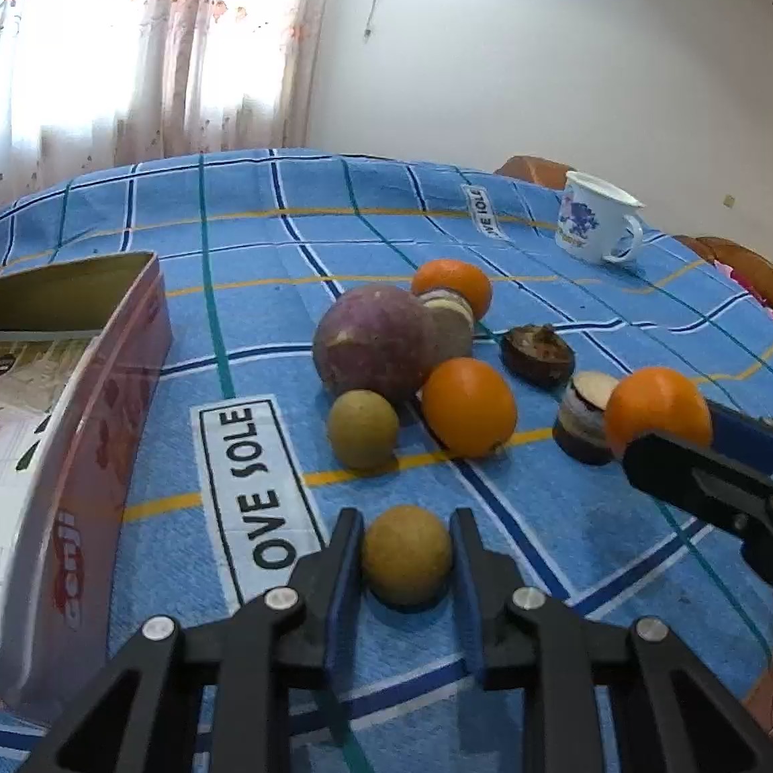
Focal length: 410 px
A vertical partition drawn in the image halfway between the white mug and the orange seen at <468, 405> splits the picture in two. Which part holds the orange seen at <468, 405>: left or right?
left

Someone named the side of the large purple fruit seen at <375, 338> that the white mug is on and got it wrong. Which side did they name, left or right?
left

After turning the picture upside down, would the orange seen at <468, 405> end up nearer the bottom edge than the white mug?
no

